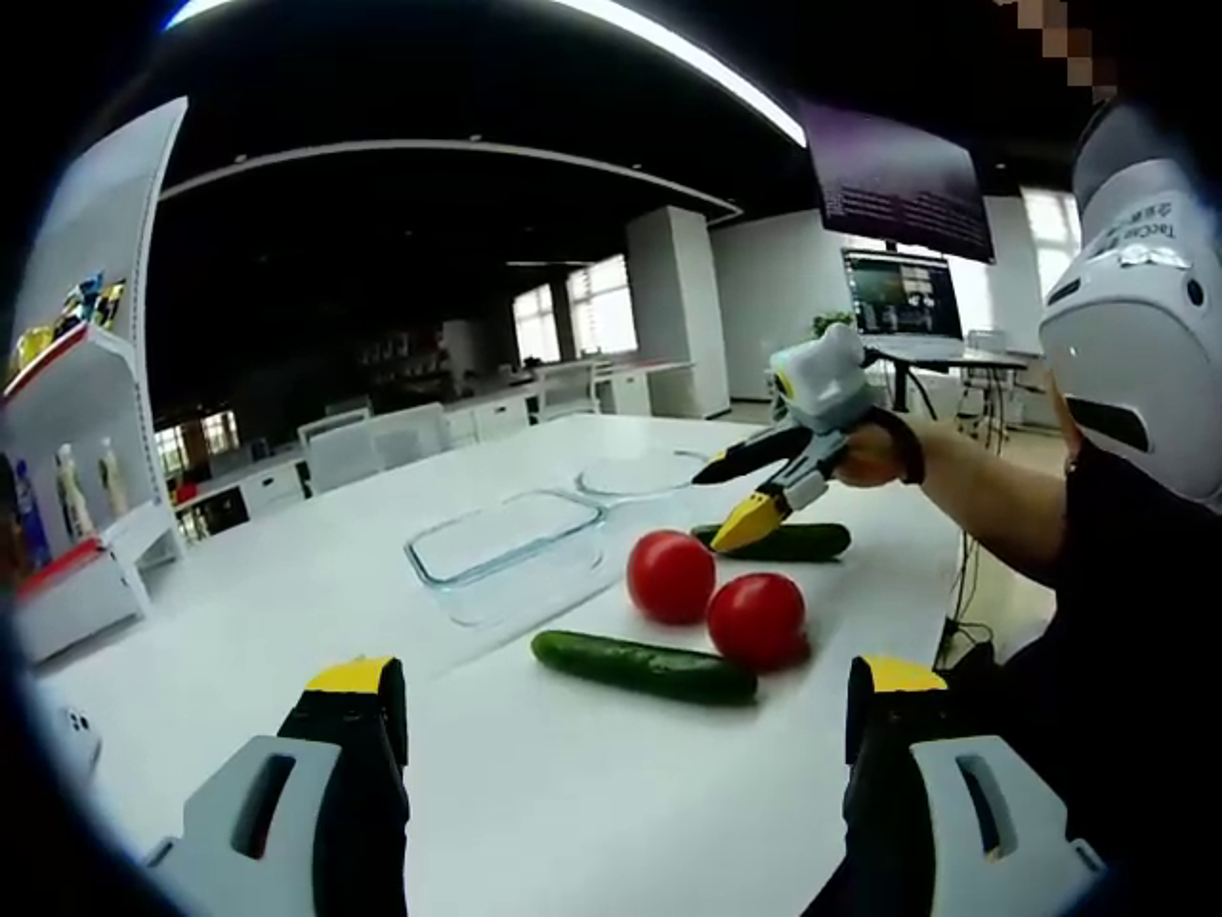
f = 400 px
Before the grasp: does the tomato near (673,572) fit within a 16 centimeters grip aperture? Write 1 for yes and 0 for no.
1
Which would the camera see as farther away: the tomato near (673,572) or the monitor near (898,182)?
monitor
